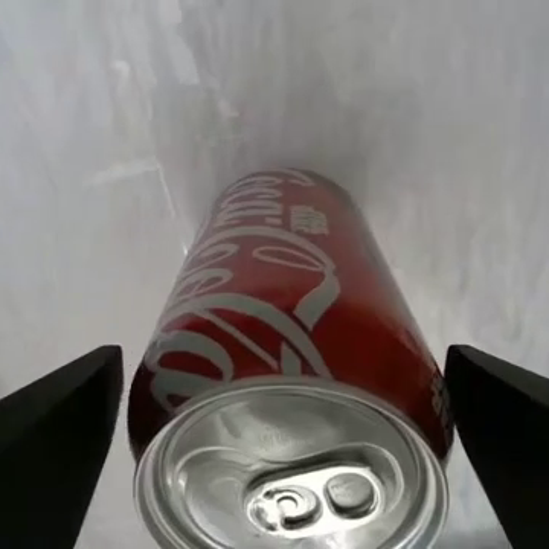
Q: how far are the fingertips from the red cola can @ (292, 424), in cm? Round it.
approximately 3 cm

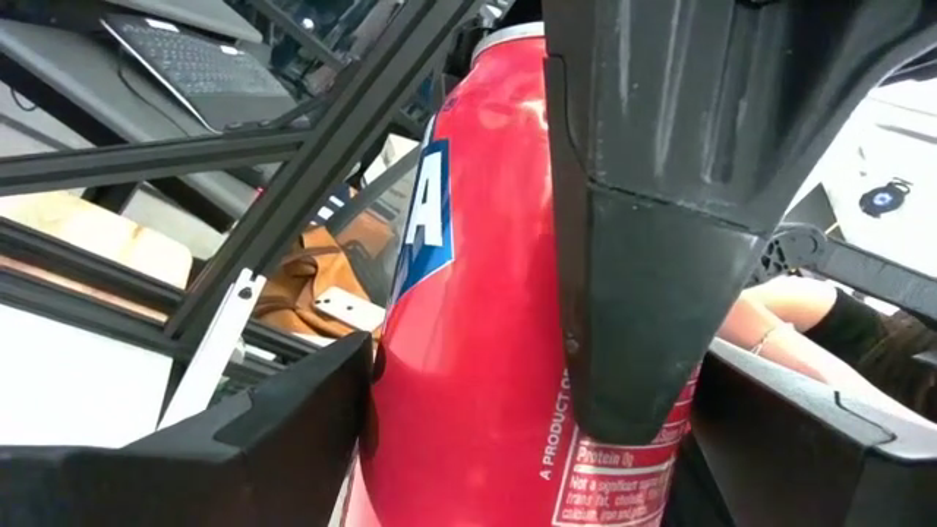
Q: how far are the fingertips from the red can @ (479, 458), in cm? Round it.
approximately 4 cm

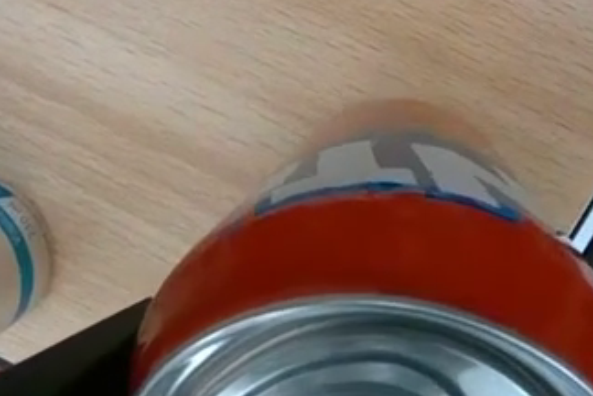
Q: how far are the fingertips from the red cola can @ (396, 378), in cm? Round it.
approximately 4 cm

